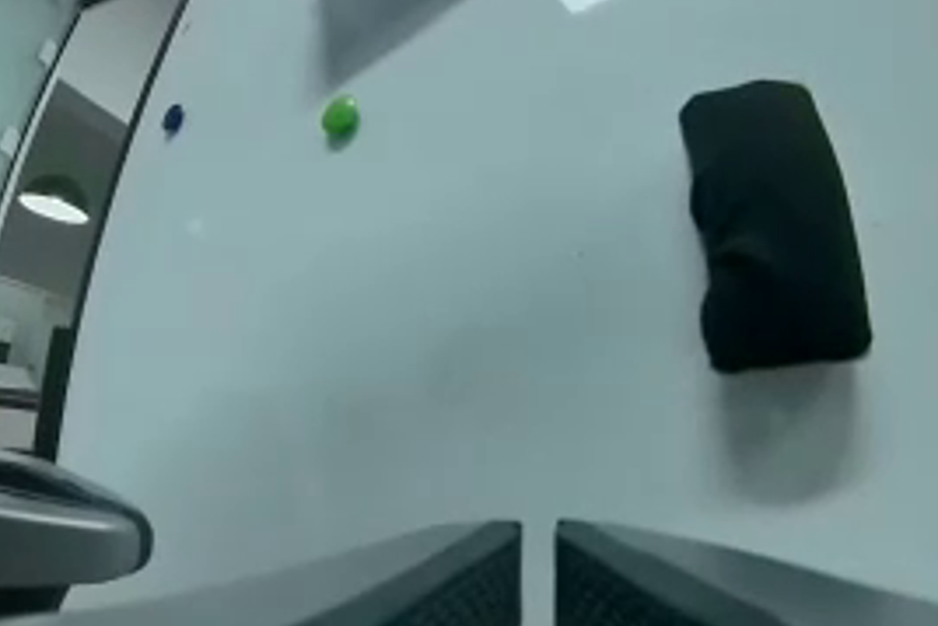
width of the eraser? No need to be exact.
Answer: 56 mm
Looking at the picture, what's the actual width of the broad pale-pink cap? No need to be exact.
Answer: I'd need a view that shows the broad pale-pink cap, and this one doesn't.
